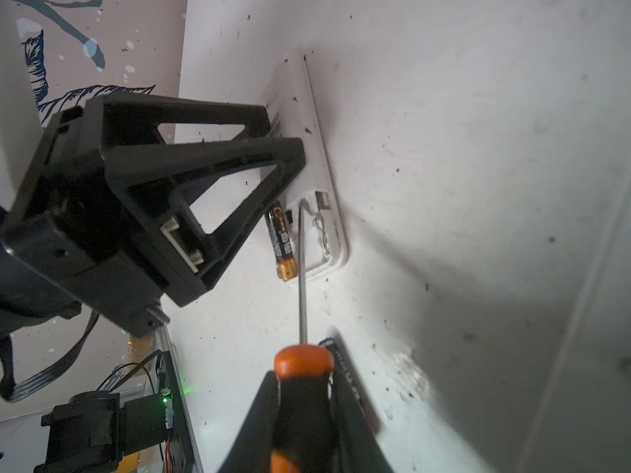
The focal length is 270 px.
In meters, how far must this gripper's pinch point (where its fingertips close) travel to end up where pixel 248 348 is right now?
0.13

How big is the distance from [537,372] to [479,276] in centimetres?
2.6

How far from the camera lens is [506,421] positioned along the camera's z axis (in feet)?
0.26

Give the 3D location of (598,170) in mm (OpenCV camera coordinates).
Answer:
(66, -14, 64)

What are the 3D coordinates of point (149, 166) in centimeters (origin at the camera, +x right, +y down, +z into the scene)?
(-5.7, -2.3, 8.9)

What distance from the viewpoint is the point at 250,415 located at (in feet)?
0.22

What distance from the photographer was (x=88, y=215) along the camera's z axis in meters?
0.09

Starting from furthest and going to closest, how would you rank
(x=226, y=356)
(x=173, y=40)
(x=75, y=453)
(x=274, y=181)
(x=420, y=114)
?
(x=173, y=40) > (x=75, y=453) > (x=226, y=356) > (x=274, y=181) > (x=420, y=114)

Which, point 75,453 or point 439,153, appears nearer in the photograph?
point 439,153

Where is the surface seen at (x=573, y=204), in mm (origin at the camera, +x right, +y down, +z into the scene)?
(63, -7, 67)

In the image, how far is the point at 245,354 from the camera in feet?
0.72

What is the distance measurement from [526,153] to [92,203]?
14.2 centimetres

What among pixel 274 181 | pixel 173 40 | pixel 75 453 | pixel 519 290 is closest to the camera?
pixel 519 290

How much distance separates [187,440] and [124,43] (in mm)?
627

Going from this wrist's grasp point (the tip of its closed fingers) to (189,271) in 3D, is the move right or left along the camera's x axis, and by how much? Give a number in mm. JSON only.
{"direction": "left", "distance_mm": 49}

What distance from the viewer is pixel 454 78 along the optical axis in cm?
8.9

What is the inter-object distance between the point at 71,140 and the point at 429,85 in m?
0.14

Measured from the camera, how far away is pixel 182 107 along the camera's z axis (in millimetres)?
137

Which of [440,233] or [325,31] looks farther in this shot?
[325,31]

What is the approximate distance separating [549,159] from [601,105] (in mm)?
13

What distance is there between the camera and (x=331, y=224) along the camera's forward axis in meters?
0.13

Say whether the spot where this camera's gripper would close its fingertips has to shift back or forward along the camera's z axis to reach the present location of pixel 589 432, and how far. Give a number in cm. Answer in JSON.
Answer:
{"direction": "back", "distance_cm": 2.9}

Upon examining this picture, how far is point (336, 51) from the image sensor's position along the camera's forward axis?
0.14 meters

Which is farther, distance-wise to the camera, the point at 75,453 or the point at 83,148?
the point at 75,453

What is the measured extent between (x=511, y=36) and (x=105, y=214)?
144 millimetres

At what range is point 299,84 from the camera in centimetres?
14.9

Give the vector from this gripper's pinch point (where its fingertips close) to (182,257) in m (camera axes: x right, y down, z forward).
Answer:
(-0.050, -0.041, 0.013)
